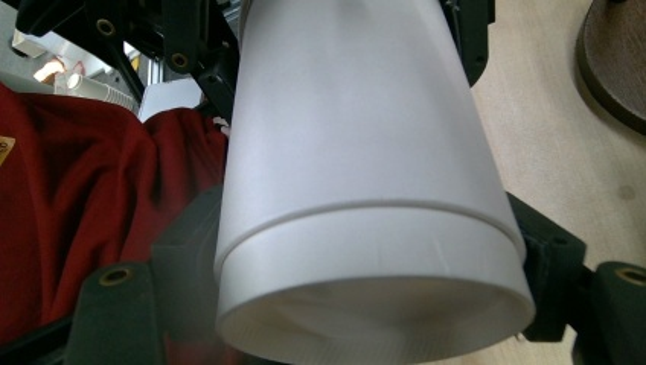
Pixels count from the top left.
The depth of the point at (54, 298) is 22.8 cm.
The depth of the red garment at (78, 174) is 28.0 cm.
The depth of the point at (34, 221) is 24.3 cm.
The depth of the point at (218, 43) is 10.7 cm.
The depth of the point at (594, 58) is 15.1 cm.
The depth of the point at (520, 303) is 5.9 cm.
